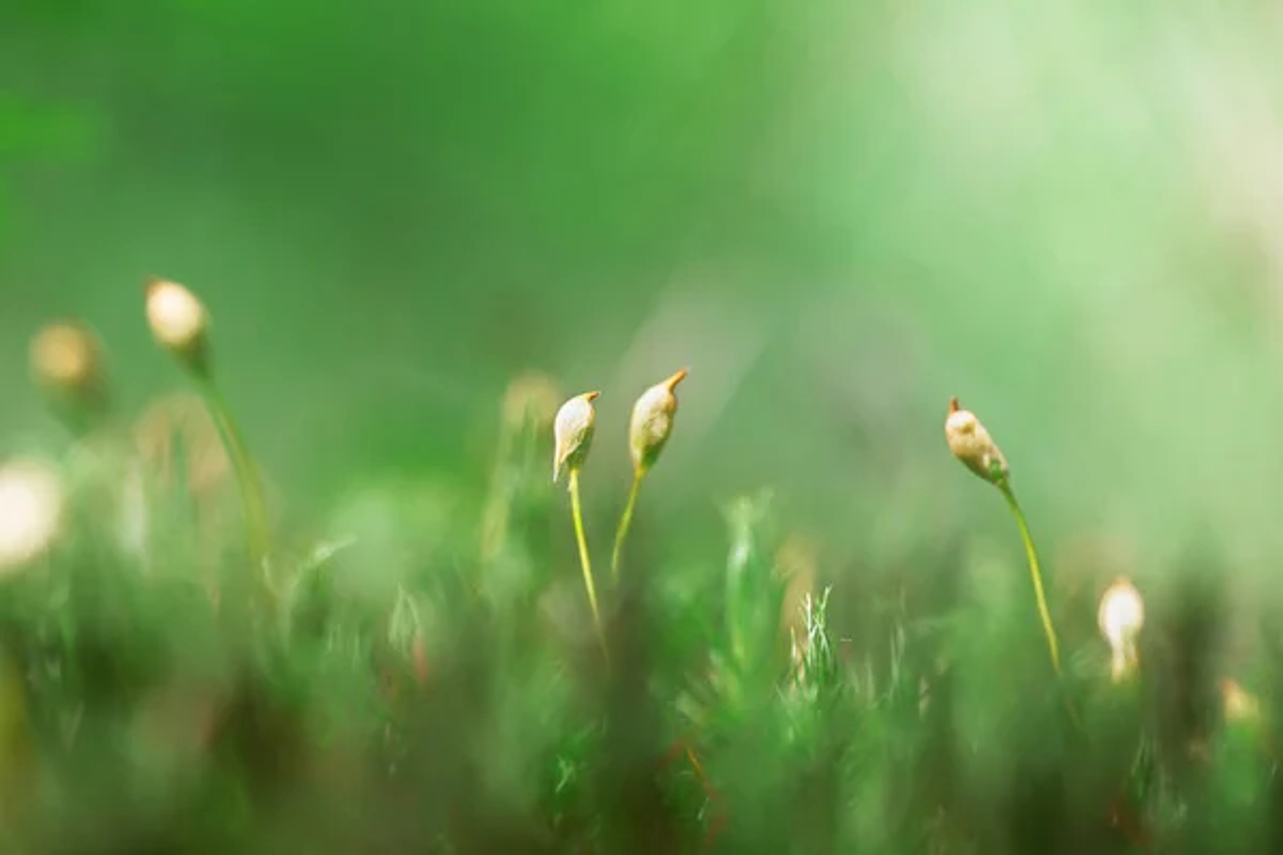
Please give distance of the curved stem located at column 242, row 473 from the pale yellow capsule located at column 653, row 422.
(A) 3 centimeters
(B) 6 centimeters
A
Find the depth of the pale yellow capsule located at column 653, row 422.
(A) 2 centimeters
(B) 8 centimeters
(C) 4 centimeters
B
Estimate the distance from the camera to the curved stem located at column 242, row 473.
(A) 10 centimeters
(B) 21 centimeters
A
